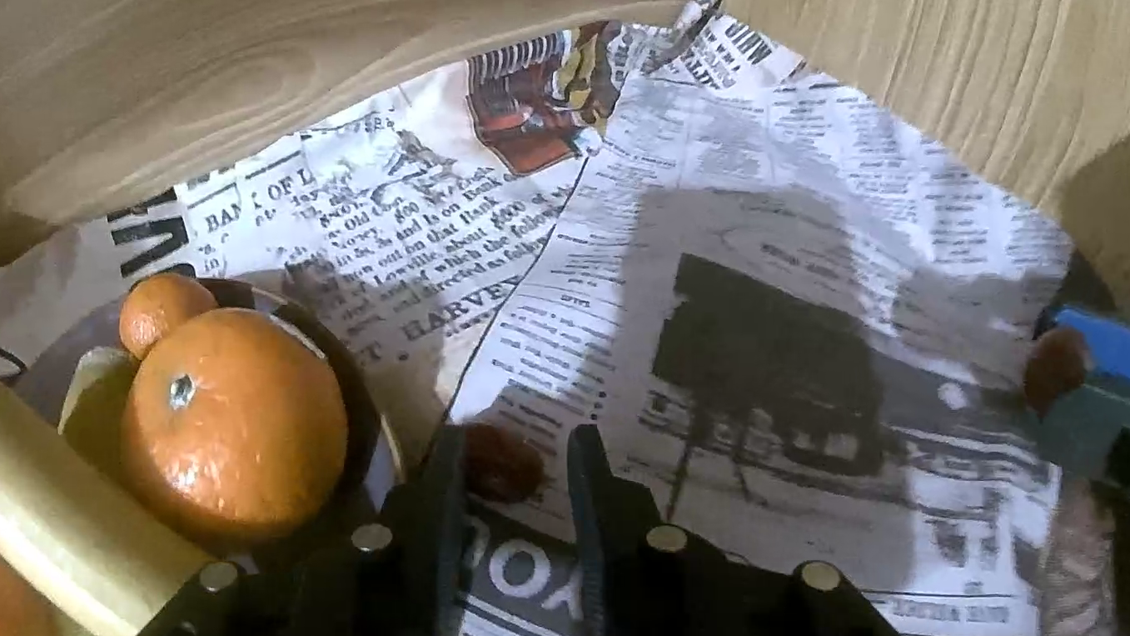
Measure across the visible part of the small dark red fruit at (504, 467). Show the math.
Physical size ≈ 2.1 cm
Edges: (504, 429), (504, 502)
Apparent size = 502 − 429 = 73 px
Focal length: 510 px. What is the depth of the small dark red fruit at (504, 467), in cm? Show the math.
Depth = focal length × physical size ÷ apparent size = 510 × 2.1 ÷ 73 = 14.7 cm
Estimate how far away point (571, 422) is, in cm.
14.8
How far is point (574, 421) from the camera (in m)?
0.148
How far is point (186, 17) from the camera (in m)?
0.169
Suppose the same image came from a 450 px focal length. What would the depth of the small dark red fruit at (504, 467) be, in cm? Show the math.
Depth = focal length × physical size ÷ apparent size = 450 × 2.1 ÷ 73 = 12.9 cm
